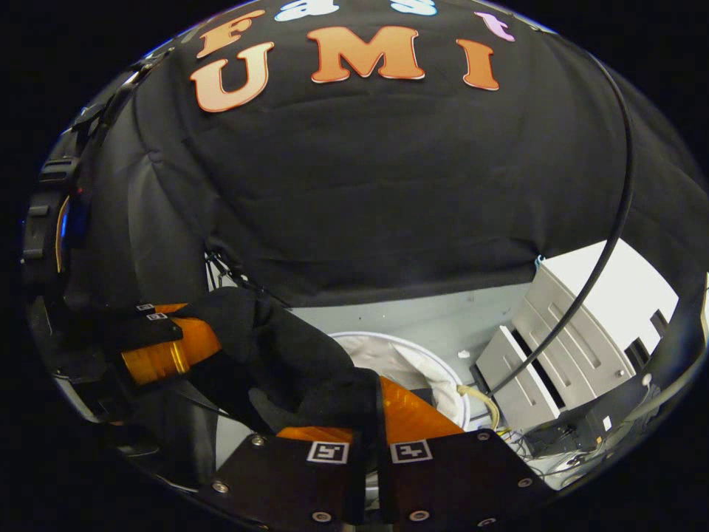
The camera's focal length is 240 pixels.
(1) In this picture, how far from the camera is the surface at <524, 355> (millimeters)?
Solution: I'd estimate 484 mm.
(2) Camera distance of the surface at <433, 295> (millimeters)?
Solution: Estimated at 1131 mm.
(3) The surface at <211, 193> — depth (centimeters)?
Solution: 73.0 cm or so.
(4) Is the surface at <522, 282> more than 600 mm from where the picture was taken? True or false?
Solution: true
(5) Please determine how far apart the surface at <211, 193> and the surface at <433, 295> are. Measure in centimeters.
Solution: They're about 112.8 cm apart.
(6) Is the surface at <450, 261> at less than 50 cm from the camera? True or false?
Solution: false
